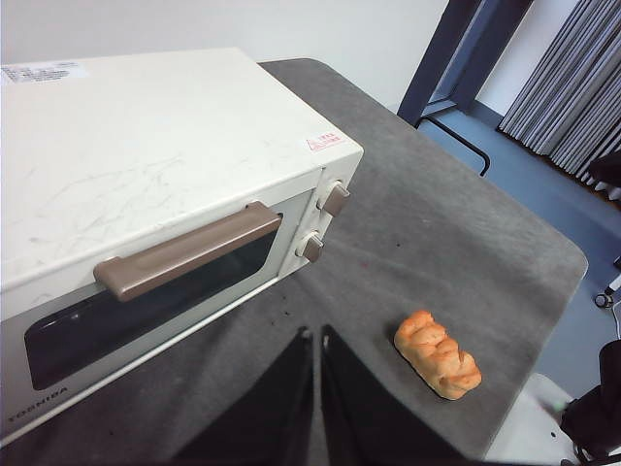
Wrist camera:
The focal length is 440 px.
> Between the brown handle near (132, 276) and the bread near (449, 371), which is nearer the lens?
the brown handle
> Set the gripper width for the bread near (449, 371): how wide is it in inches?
2.2 inches
